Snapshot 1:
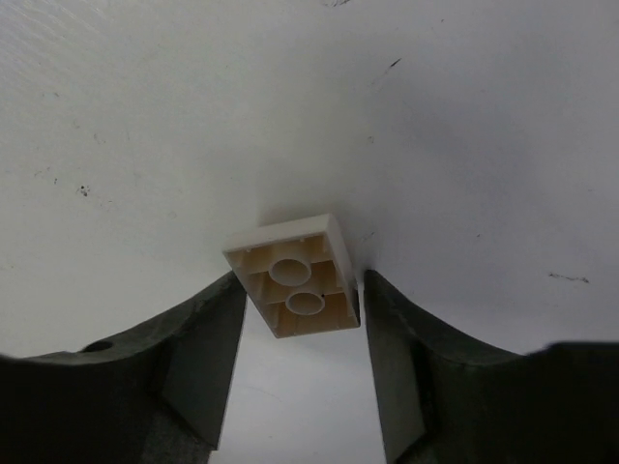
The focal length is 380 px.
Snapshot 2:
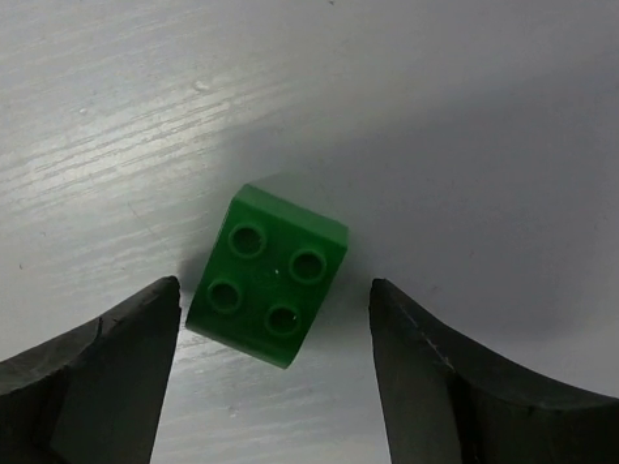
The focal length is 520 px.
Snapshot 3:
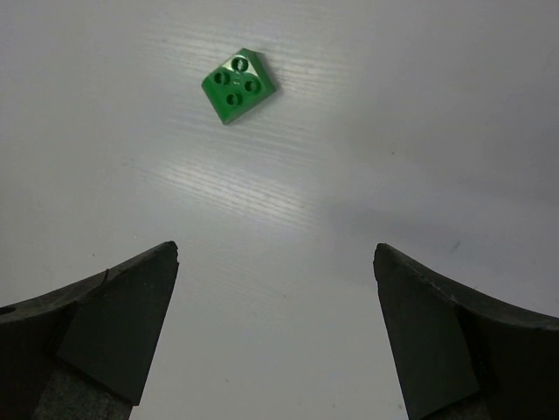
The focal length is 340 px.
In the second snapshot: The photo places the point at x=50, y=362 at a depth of 85 mm.
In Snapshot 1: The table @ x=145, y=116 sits 106 mm from the camera.
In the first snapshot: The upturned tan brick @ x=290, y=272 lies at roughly 119 mm from the camera.
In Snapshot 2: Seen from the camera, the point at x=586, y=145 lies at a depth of 135 mm.
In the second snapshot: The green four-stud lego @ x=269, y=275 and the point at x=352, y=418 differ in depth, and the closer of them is the green four-stud lego @ x=269, y=275.
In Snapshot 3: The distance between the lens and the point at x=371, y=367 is 283 mm.
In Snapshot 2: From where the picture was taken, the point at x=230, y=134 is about 138 mm away.
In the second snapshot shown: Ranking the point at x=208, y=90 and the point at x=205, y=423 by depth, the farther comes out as the point at x=205, y=423.
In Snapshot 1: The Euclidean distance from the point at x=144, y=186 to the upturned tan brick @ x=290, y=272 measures 55 mm.
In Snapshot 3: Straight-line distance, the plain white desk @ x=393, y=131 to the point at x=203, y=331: 248 mm.
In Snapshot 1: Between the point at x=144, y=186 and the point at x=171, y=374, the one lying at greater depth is the point at x=144, y=186.
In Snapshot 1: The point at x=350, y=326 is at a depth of 133 mm.
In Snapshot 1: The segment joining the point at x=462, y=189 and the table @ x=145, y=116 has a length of 97 mm.
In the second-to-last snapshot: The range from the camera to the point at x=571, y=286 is 146 mm.
